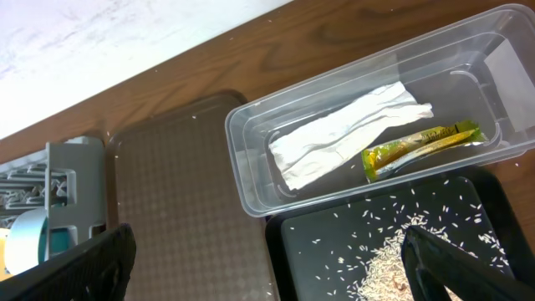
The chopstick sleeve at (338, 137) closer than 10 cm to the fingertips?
No

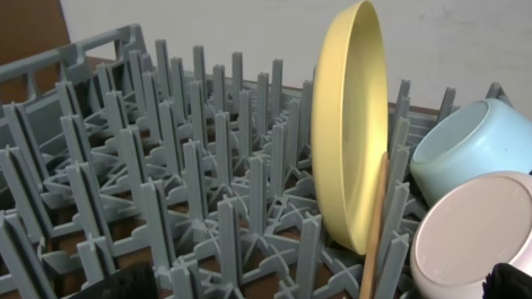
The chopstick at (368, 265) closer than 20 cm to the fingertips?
Yes

